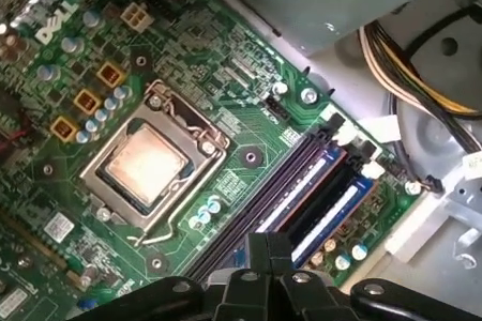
Q: The processor socket near (x=151, y=167): how wide? Use cm.
A: 6.6 centimeters
Q: distance from camera to the green motherboard near (x=120, y=119)? Use cm.
A: 21.5 centimeters
Q: How far back from the lens is the processor socket near (x=151, y=167)? Use cm.
A: 21.4 centimeters
